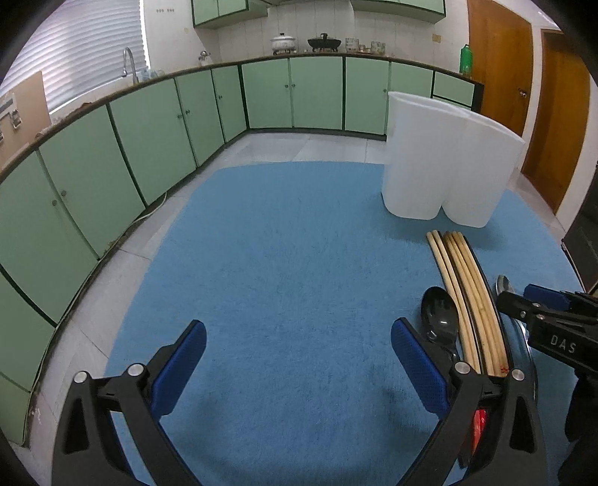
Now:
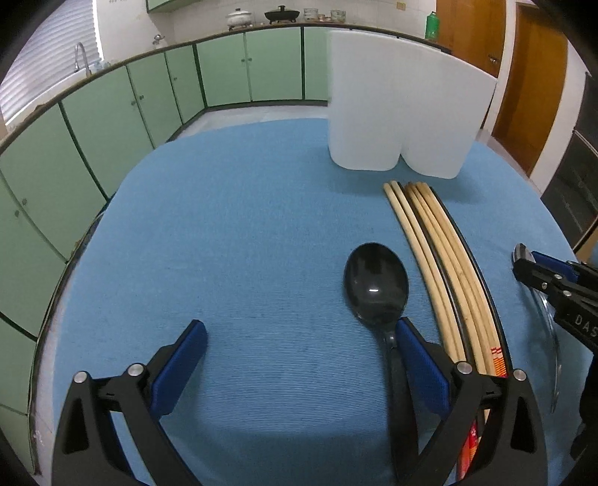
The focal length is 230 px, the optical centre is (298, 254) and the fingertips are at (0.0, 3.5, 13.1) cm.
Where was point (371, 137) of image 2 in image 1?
[420, 191]
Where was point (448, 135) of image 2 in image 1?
[481, 191]
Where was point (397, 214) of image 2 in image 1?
[437, 259]
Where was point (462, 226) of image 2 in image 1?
[487, 270]
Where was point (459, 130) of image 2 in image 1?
[491, 187]
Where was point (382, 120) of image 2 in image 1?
[430, 178]
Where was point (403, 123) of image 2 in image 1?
[445, 181]
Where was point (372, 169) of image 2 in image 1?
[418, 218]
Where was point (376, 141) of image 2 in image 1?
[423, 195]
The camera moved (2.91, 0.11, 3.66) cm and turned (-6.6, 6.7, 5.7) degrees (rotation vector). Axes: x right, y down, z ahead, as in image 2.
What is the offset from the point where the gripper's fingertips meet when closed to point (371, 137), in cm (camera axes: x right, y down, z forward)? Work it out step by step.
Same point in image 1: (420, 191)
Lens distortion: too large to triangulate
Estimated depth: about 16.0 cm
Right of the camera: about 5.9 cm
Down from the camera: about -9.4 cm
From the fingertips = (right, down, depth) - fingertips = (5.9, -9.4, 16.0) - (0.0, 3.5, 13.1) = (5.9, -12.9, 2.9) cm
Between the fingers? no
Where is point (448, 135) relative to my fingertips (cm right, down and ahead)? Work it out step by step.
Same point in image 1: (481, 191)
Lens distortion: too large to triangulate
Estimated depth: about 14.8 cm
Right of the camera: about 13.1 cm
Down from the camera: about -10.4 cm
From the fingertips = (right, down, depth) - fingertips = (13.1, -10.4, 14.8) - (0.0, 3.5, 13.1) = (13.1, -13.9, 1.7) cm
Between the fingers? no
